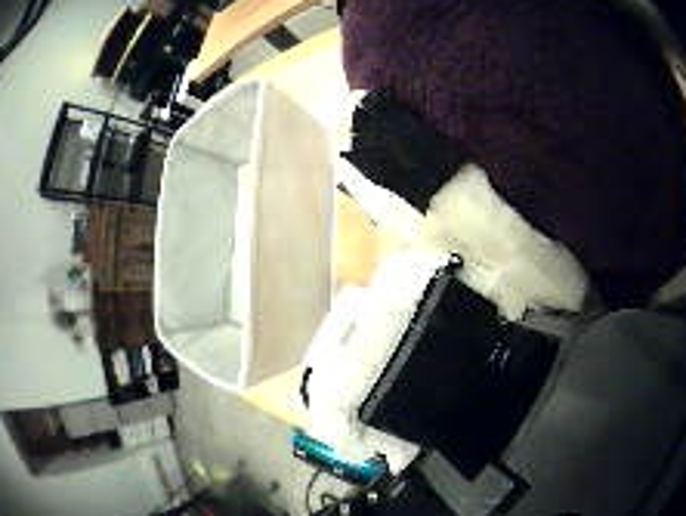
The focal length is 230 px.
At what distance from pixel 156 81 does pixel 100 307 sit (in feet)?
7.638

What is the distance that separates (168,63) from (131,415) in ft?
12.594

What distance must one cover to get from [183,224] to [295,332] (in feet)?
0.860

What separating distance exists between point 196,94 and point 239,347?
2205mm

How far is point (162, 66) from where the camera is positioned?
1.460 meters

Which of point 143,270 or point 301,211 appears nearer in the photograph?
point 301,211

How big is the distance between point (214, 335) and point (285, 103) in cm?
35.2

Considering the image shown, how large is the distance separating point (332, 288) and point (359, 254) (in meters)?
0.061

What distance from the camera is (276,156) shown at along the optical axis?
0.219 meters

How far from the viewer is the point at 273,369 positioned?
224mm

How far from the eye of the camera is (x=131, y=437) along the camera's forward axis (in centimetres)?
159.8

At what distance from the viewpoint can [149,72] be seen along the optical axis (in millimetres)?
1416

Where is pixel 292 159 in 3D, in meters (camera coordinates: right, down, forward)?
(-0.054, -0.109, 0.242)

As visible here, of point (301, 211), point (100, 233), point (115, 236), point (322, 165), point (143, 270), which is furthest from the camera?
point (143, 270)

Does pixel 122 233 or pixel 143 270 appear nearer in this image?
pixel 122 233

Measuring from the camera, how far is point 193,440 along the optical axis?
193.5cm

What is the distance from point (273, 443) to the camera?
4.537 feet

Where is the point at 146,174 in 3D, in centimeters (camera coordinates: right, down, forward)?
(-203.0, -89.6, 185.5)

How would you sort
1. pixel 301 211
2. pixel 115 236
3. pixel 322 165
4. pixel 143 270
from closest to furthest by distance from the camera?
pixel 301 211
pixel 322 165
pixel 115 236
pixel 143 270

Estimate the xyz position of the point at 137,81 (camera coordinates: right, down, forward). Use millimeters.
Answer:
(-2019, -1837, 1422)

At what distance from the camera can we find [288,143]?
23.6 cm

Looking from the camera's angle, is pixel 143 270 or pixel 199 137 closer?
pixel 199 137

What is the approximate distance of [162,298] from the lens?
29.9cm
